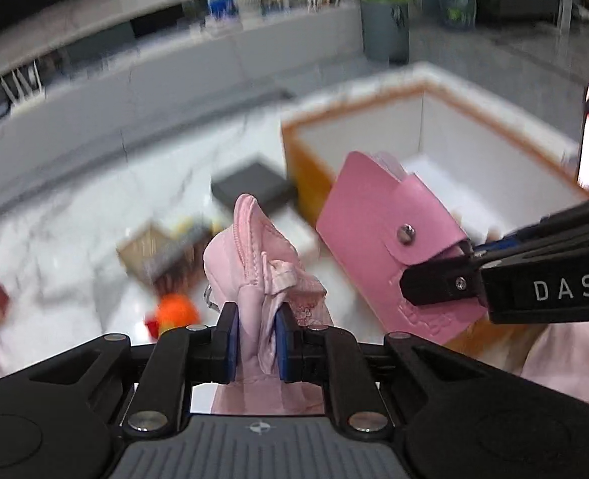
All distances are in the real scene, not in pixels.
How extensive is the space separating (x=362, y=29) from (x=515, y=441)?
2201 millimetres

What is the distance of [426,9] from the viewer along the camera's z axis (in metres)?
2.232

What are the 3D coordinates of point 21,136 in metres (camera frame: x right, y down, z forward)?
(-1.267, -0.477, 1.376)

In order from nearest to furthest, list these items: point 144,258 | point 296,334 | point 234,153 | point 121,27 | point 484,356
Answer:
point 296,334 → point 484,356 → point 144,258 → point 234,153 → point 121,27

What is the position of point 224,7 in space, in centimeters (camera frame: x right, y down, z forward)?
(-34.2, -121.0, 167.8)

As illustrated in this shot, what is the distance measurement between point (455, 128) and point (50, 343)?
0.569 metres

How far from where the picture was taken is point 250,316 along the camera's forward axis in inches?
5.64

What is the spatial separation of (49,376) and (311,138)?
1.300 feet

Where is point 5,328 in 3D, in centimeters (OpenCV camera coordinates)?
(-37.8, 12.4, 38.0)

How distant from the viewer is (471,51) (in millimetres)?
1950

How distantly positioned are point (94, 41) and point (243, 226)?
198.5 cm

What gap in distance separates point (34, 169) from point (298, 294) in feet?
6.176

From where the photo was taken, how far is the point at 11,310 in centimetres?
40.1

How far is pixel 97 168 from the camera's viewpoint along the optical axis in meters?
1.441

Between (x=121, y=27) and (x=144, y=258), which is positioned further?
(x=121, y=27)

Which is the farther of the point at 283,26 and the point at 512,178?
the point at 283,26

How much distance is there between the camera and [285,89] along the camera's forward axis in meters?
1.713

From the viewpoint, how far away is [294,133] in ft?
1.356

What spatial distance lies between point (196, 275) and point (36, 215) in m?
0.386

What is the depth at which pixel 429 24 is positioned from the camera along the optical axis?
7.589ft

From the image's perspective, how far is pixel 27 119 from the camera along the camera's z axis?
1350 mm

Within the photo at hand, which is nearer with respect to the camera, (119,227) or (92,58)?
(119,227)

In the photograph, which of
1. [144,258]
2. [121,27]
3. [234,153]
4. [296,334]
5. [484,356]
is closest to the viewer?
[296,334]
